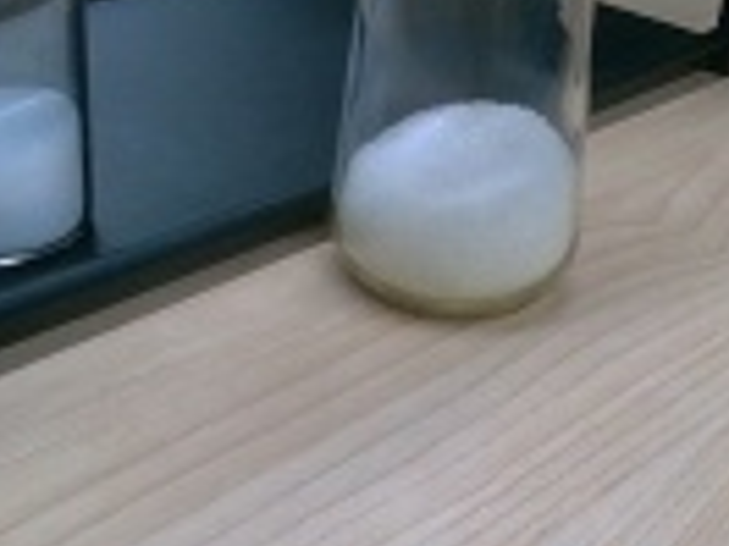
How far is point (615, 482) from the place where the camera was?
0.847 ft

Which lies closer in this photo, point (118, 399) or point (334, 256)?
point (118, 399)

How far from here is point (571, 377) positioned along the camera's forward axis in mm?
293

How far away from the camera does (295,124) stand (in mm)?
394

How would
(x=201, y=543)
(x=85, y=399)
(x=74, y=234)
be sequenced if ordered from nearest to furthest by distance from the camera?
(x=201, y=543)
(x=85, y=399)
(x=74, y=234)

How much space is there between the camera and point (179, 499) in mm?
245

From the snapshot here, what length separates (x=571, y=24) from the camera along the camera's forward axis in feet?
0.938

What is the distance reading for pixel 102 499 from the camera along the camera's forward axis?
24.3cm

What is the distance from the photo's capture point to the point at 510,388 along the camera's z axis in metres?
0.289

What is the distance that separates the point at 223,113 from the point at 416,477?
0.179m

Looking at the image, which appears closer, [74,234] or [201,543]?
[201,543]

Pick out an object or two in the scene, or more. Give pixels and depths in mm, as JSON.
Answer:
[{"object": "white-capped salt jar", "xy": [466, 19], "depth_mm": 277}]

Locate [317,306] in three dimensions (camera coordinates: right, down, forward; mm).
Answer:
(-12, 9, 316)

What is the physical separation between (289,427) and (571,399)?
0.224 feet

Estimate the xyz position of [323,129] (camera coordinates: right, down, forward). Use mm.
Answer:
(-13, -45, 390)

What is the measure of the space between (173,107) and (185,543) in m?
0.200

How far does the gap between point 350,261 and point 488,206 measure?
44 mm

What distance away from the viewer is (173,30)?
0.463 metres
